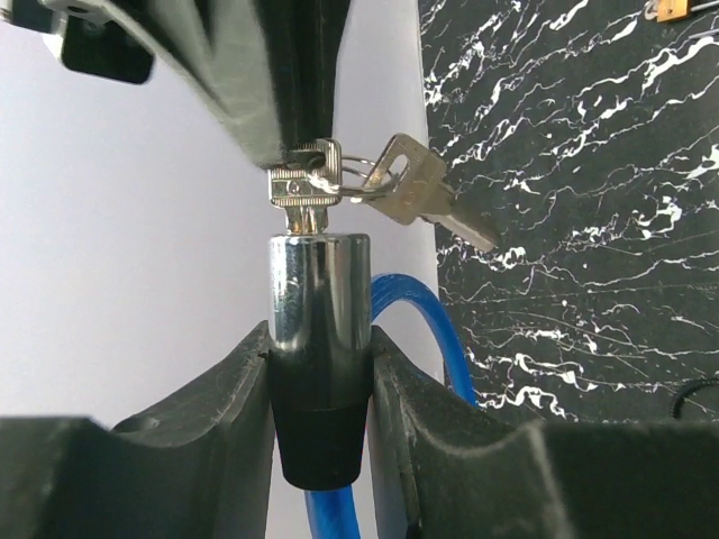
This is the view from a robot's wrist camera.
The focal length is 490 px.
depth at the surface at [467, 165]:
0.71 m.
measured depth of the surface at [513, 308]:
0.62 m.
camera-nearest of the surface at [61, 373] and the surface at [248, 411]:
The surface at [248, 411].
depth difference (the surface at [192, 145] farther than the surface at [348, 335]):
0.58 m.
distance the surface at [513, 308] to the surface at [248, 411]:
0.57 m.
